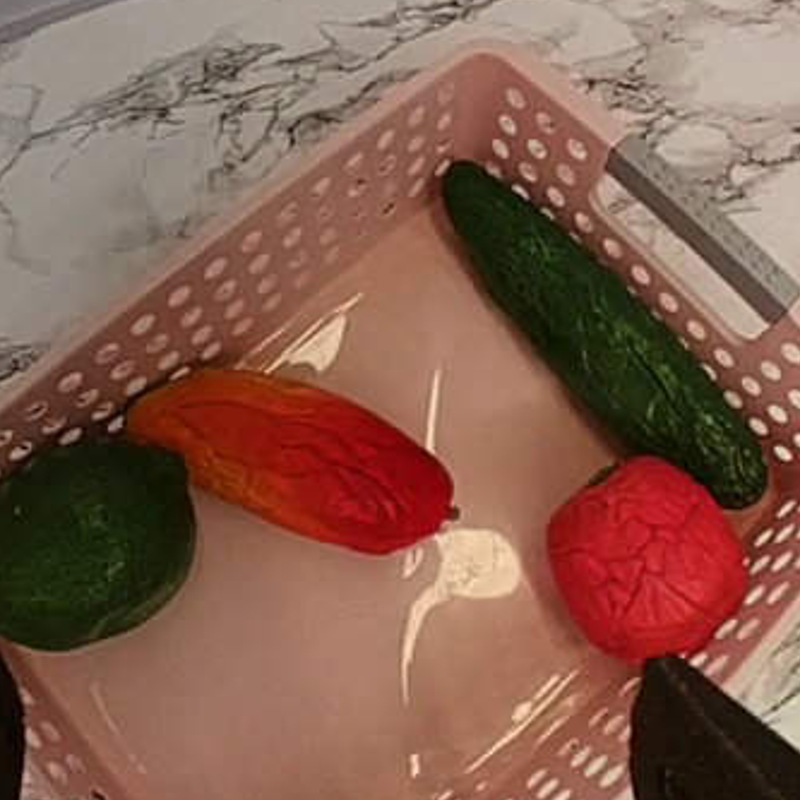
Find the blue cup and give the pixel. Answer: Not found
Find the pink basket and give the pixel. Answer: <255, 251>
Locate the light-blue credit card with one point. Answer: No light-blue credit card in this image
